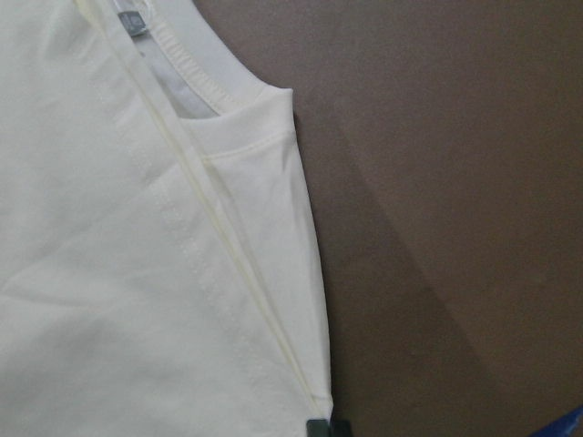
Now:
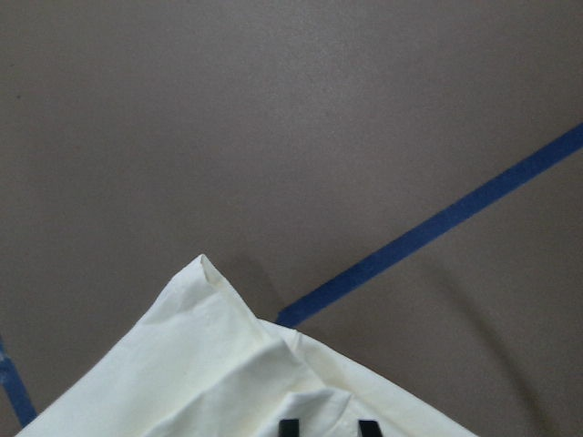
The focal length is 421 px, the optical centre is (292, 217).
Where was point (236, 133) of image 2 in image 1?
out of view
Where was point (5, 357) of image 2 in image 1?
out of view
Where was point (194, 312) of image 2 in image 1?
out of view
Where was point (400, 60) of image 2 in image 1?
out of view
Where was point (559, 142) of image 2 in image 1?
out of view
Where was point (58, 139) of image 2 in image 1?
out of view
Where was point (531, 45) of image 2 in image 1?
out of view
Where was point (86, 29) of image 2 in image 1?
out of view
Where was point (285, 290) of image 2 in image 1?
out of view
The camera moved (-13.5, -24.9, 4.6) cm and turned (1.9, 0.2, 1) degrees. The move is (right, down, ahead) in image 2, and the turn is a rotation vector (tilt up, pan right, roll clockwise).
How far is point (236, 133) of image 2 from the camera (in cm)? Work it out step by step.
Same point in image 1: out of view, so can't triangulate
Depth by eye ≈ 22.4 cm
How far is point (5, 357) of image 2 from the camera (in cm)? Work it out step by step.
Same point in image 1: out of view, so can't triangulate
Depth by eye ≈ 22.1 cm
